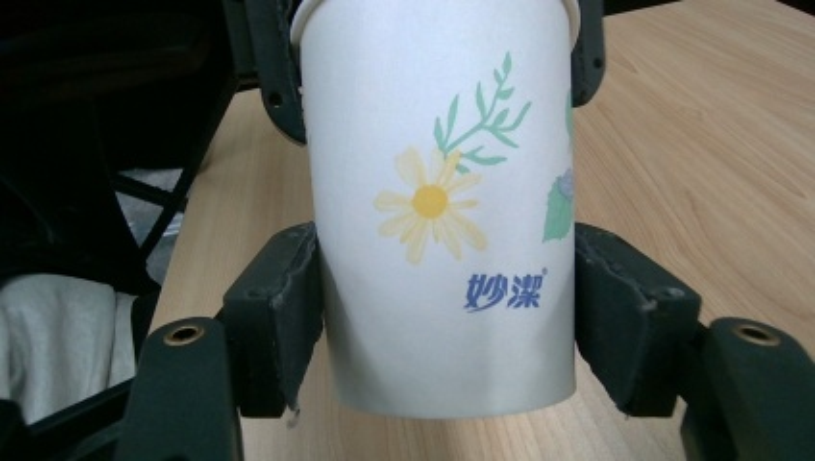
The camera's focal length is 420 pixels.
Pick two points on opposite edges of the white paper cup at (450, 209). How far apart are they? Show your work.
Actual size: about 5.2 cm
Edge pixels: (316, 209), (571, 209)
Apparent size = 571 - 316 = 255 px
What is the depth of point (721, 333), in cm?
6.4
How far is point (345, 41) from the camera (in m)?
0.077
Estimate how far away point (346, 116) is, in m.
0.078
